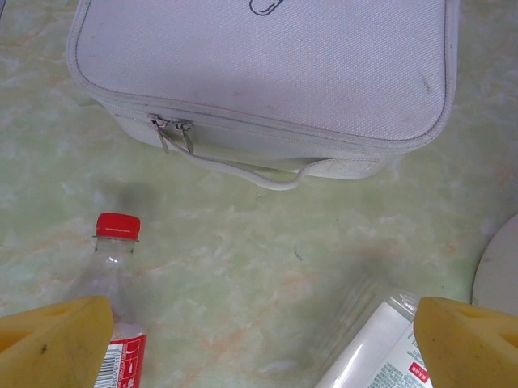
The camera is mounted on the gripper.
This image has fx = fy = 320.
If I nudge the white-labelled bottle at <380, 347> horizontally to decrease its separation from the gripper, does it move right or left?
left
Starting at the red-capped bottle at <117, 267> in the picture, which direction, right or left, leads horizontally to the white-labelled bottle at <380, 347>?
right
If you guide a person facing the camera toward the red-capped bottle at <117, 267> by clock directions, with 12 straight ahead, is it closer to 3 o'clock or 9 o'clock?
3 o'clock
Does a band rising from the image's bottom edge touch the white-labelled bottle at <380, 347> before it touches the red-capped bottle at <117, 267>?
yes
